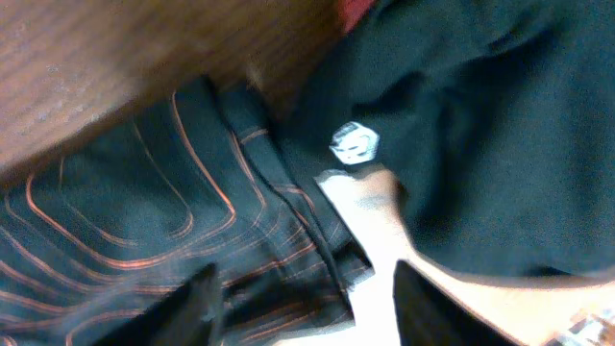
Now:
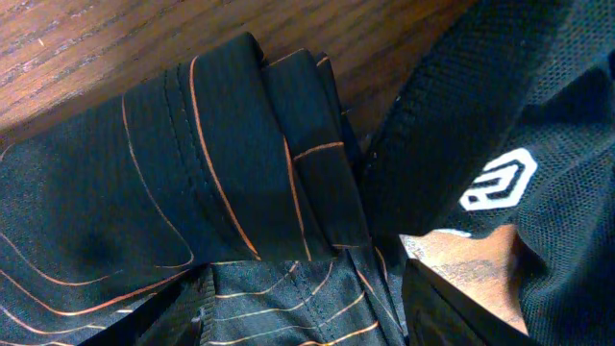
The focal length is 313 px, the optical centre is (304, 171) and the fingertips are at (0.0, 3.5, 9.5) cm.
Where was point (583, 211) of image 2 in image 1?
[423, 152]
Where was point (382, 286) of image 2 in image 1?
[313, 217]
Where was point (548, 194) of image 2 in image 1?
[397, 147]
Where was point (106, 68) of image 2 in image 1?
[114, 100]
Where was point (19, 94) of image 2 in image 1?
[57, 123]
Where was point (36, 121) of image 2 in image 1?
[72, 139]
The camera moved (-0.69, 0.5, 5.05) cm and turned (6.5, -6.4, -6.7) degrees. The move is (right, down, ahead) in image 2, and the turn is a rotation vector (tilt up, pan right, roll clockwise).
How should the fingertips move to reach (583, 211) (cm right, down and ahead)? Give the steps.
Same point in image 1: (423, 152)
Lens distortion: small
Corrected for the turn = (423, 152) rotated by (-6.5, 6.4, 6.7) degrees = (465, 204)
Parallax in x = 465 - 583 = -118 px
Pixels from centre = 465 - 304 = 161 px
Depth = (focal length * move right - pixels from centre * move ahead) / parallax = (313 * (-0.69) - 161 * 5.05) / (-118) = (-215.97 - 813.05) / (-118) = -1029.02 / (-118) = 8.7 cm
Right of the camera = (x - centre x) * depth / focal length = (583 - 304) * 8.7 / 313 = 7.8 cm
Down from the camera = (y - centre y) * depth / focal length = (211 - 171) * 8.7 / 313 = 1.1 cm
Offset = (right, down, depth) - fingertips = (7.8, 1.1, 8.7) - (0.0, 3.5, 9.5) = (7.8, -2.4, -0.8) cm
Between the fingers? no
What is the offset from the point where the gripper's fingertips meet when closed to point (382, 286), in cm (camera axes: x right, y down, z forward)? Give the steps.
Same point in image 1: (313, 217)
Lens distortion: small
Corrected for the turn = (313, 217) rotated by (-6.5, 6.4, 6.7) degrees = (341, 257)
Parallax in x = 341 - 382 = -41 px
Pixels from centre = 341 - 304 = 37 px
Depth = (focal length * move right - pixels from centre * move ahead) / parallax = (313 * (-0.69) - 37 * 5.05) / (-41) = (-215.97 - 186.85) / (-41) = -402.82 / (-41) = 9.8 cm
Right of the camera = (x - centre x) * depth / focal length = (382 - 304) * 9.8 / 313 = 2.4 cm
Down from the camera = (y - centre y) * depth / focal length = (286 - 171) * 9.8 / 313 = 3.6 cm
Offset = (right, down, depth) - fingertips = (2.4, 3.6, 9.8) - (0.0, 3.5, 9.5) = (2.4, 0.1, 0.3) cm
Between the fingers? maybe
